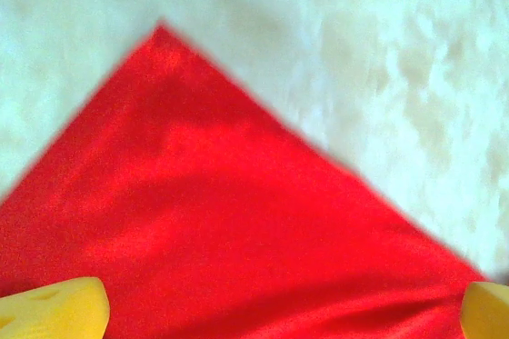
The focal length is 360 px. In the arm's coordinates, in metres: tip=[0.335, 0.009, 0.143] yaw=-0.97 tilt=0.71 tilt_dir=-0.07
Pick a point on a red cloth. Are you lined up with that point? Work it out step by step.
Red cloth: pixel (224, 220)
Spot straight below the gripper: (178, 241)
Error right in the image: about 0.027 m
Error up in the image: about 0.012 m
Image right, in the arm's axes = (cos(yaw), sin(yaw)) = (cos(-0.97), sin(-0.97)) = (0.565, -0.825)
Image up, in the arm's axes = (-sin(yaw), cos(yaw)) = (0.825, 0.565)
Move = error right * image right + error up * image up = 0.027 * (0.565, -0.825) + 0.012 * (0.825, 0.565) = (0.025, -0.015) m
New position = tip + move = (0.335, 0.009) + (0.025, -0.015) = (0.360, -0.006) m
Length of the move = sqrt(0.025^2 + (-0.015)^2) = 0.029 m
Lined up (within 0.02 m)? 0.029 >= 0.02, so no
